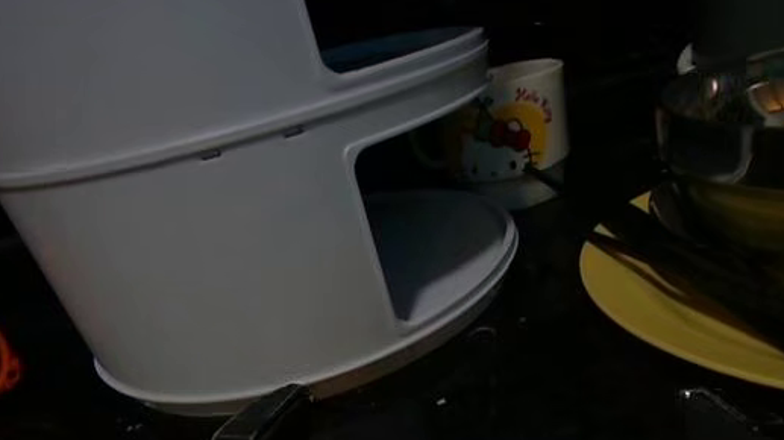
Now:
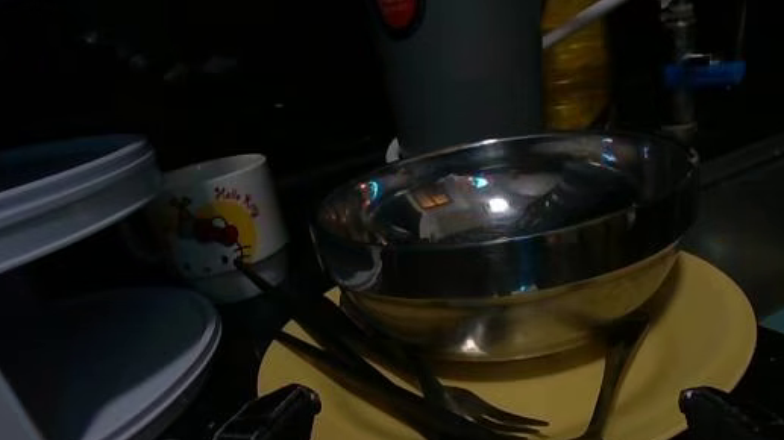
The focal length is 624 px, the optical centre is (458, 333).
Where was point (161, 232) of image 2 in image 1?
[456, 134]
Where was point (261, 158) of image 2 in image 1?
[559, 62]
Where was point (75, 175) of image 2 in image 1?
[443, 50]
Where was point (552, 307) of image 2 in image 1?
out of view
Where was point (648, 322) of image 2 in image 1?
out of view
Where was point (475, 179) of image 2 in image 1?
out of view
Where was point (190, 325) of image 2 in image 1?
[487, 224]
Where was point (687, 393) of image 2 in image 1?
on the gripper
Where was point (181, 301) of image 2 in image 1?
[471, 203]
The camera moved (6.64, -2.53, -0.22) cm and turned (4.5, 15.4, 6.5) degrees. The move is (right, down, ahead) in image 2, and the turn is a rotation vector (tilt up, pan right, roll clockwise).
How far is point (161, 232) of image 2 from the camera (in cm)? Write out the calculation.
In image 1: (456, 134)
Lens distortion: small
Without the rotation = (456, 134) rotated by (-4.5, -15.4, -6.5) degrees = (266, 191)
Disparity in x = 266 − 161 = 105 px
Pixels from centre = 266 − 458 = -192 px
Depth = (focal length × move right − pixels from centre × move ahead) ÷ disparity = (624 × 6.64 − (-192) × (-0.22)) ÷ 105 = (4143.36 − 42.24) ÷ 105 = 4101.12 ÷ 105 = 39.1 cm
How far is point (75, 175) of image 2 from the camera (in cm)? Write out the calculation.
In image 1: (443, 50)
Lens distortion: small
Without the rotation = (443, 50) rotated by (-4.5, -15.4, -6.5) degrees = (243, 108)
Disparity in x = 243 − 75 = 168 px
Pixels from centre = 243 − 458 = -215 px
Depth = (focal length × move right − pixels from centre × move ahead) ÷ disparity = (624 × 6.64 − (-215) × (-0.22)) ÷ 168 = (4143.36 − 47.3) ÷ 168 = 4096.06 ÷ 168 = 24.4 cm
